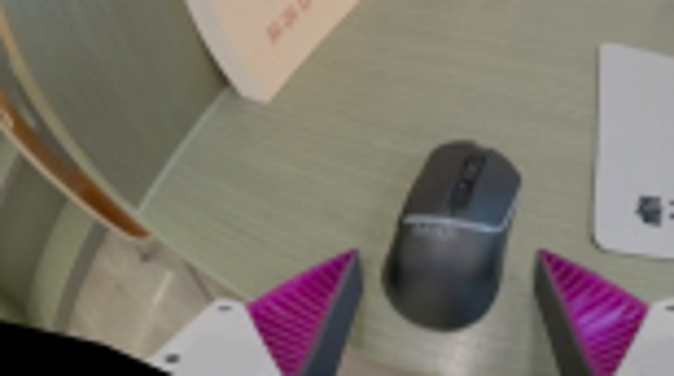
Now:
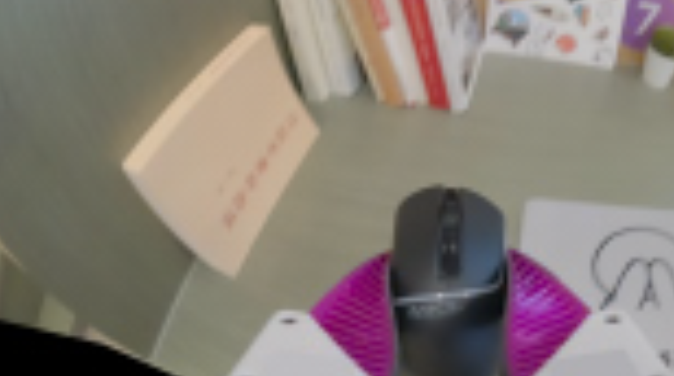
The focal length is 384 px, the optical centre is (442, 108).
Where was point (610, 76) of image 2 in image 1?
out of view
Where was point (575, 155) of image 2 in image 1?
[645, 18]
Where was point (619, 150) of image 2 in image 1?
out of view
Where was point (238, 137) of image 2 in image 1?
out of view
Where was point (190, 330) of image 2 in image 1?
[201, 164]
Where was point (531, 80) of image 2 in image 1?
out of view
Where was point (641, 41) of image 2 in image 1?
out of view
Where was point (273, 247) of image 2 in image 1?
[320, 72]
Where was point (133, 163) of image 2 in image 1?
out of view
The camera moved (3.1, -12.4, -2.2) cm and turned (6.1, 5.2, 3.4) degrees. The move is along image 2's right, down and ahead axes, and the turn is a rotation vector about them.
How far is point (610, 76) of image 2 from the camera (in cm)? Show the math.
Match in image 1: out of view, so can't triangulate
Depth ~ 54.5 cm
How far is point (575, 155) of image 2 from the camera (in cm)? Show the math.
Match in image 1: (645, 18)
Lens distortion: too large to triangulate
Depth ~ 42.2 cm
